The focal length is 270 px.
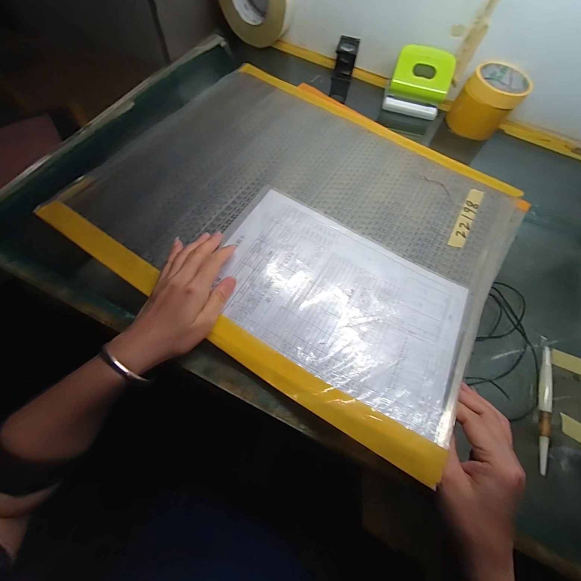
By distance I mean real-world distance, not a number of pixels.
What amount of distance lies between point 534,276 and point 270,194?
850 millimetres

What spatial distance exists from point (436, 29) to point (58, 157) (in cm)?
64.8

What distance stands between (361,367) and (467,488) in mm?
123

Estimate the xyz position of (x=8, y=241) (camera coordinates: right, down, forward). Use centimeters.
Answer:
(-39.0, -6.8, 36.7)

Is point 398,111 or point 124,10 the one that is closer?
point 398,111

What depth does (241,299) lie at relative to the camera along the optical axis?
0.31 meters

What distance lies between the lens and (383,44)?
1.658 feet

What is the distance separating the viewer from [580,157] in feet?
1.63

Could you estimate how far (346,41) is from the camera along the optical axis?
49.6 cm

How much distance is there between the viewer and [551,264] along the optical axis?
0.74 metres

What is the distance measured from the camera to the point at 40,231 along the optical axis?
0.40 m

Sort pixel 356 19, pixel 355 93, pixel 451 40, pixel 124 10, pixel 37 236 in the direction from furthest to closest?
pixel 124 10 → pixel 355 93 → pixel 356 19 → pixel 451 40 → pixel 37 236

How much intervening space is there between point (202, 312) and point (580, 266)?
35.79 inches

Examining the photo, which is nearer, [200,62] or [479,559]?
[479,559]

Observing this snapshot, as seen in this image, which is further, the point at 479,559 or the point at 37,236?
the point at 37,236

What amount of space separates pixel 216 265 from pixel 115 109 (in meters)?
0.38

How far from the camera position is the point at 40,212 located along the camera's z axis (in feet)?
1.14

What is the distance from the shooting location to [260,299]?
0.31m

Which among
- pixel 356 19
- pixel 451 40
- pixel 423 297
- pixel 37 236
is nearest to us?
pixel 423 297

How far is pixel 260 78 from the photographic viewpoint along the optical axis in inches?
20.05

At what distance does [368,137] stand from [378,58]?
21.1cm

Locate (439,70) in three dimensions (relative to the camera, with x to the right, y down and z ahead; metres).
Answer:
(0.256, -0.379, 0.457)

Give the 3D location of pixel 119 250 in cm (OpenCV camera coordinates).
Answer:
(-21.1, -4.9, 32.7)
